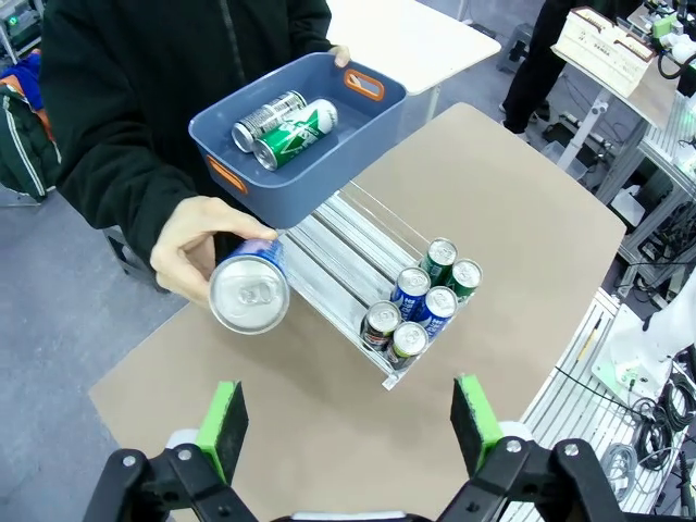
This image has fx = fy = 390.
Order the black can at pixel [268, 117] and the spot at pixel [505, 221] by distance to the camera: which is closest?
The black can at pixel [268, 117].
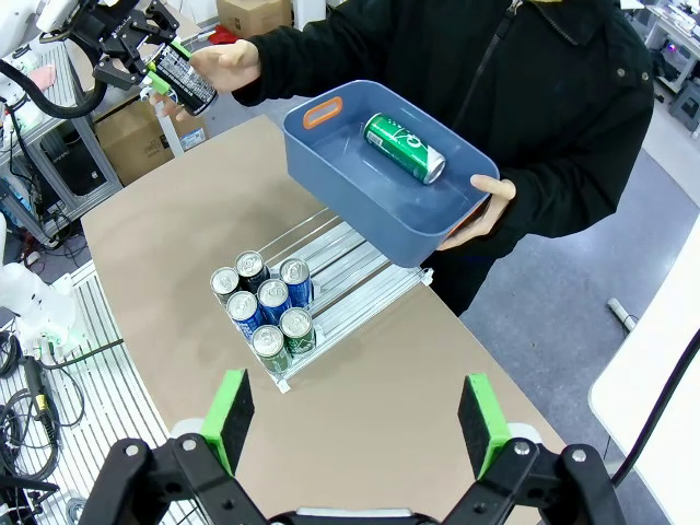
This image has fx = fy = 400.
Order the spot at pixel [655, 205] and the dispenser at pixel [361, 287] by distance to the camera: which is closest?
The dispenser at pixel [361, 287].
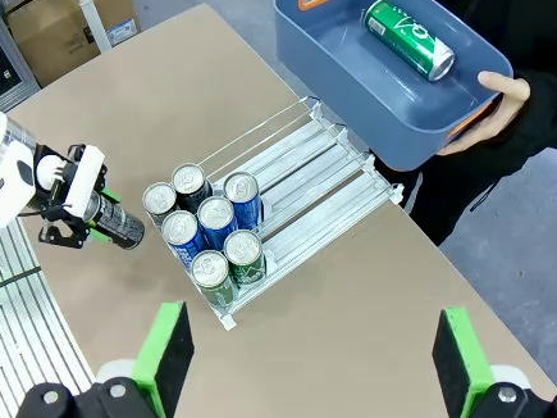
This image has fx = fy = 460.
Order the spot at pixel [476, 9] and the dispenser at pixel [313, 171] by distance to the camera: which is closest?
The spot at pixel [476, 9].
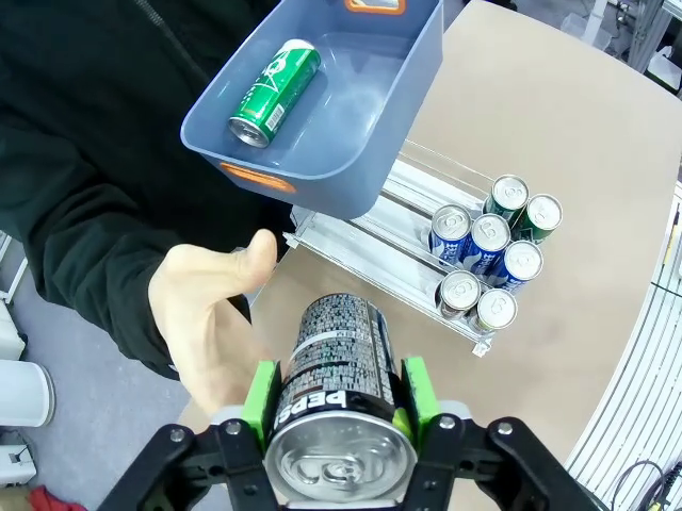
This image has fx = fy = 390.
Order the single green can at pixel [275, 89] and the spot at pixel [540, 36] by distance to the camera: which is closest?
The single green can at pixel [275, 89].
